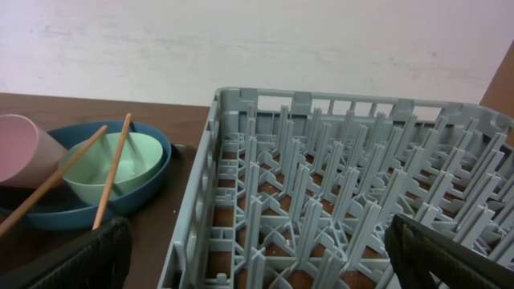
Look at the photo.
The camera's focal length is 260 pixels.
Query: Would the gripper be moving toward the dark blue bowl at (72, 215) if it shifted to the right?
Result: No
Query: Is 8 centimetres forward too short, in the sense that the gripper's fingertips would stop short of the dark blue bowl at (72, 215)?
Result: Yes
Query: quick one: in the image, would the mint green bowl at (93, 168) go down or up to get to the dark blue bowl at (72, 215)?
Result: down
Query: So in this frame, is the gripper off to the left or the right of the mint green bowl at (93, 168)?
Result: right
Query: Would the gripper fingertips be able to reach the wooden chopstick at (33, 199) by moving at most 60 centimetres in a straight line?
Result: Yes
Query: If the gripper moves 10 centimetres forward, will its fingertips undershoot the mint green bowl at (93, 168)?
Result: Yes
